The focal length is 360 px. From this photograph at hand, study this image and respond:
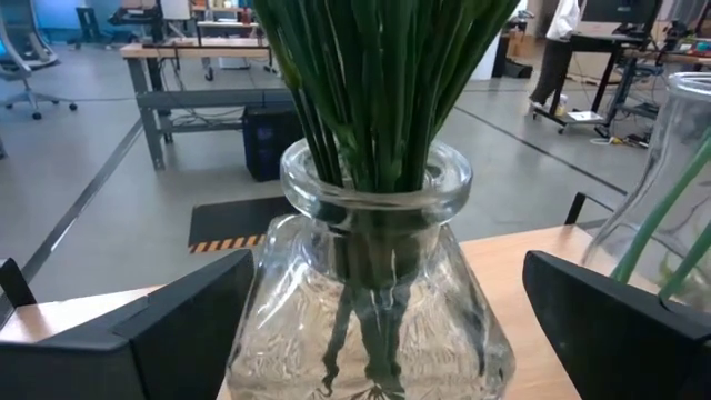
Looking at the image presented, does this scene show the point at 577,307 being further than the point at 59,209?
No

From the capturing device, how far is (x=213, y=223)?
2055 mm

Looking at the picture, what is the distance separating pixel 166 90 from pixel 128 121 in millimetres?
1264

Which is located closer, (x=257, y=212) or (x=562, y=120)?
(x=257, y=212)

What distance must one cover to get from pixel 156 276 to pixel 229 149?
1.564m

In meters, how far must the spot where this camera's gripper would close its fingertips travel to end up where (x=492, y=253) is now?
0.185

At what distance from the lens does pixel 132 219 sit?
80.67 inches

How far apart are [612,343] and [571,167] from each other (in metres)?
3.416

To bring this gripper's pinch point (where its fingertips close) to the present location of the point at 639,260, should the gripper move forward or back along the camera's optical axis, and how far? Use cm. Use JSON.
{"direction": "forward", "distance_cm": 5.1}

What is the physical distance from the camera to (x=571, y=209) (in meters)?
0.306

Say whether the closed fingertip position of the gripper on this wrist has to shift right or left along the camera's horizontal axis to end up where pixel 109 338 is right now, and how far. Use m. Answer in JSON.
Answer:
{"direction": "left", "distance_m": 0.050}

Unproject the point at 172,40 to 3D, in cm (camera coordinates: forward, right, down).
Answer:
(242.7, -126.3, -110.6)

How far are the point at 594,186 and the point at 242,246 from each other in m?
2.564

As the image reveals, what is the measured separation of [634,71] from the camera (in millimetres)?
3619

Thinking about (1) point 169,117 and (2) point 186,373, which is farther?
(1) point 169,117

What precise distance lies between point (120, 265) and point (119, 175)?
1.080m

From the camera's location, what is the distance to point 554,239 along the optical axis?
29.4cm

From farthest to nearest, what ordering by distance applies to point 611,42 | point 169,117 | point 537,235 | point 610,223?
point 611,42 > point 169,117 > point 537,235 > point 610,223

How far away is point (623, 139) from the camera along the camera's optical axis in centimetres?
349.0

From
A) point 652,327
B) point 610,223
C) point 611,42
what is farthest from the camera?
point 611,42

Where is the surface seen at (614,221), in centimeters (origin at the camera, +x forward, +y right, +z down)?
(16.9, 12.2, 0.9)

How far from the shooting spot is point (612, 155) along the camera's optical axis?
3290mm

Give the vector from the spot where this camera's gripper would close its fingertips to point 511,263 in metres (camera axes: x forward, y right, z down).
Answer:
(0.150, 0.101, 0.025)

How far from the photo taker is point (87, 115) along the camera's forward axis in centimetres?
354.7

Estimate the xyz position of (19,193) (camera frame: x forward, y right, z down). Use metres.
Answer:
(2.207, -2.101, -0.057)

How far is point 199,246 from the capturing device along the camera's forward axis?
1.872 m

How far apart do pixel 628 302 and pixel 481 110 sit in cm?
473.6
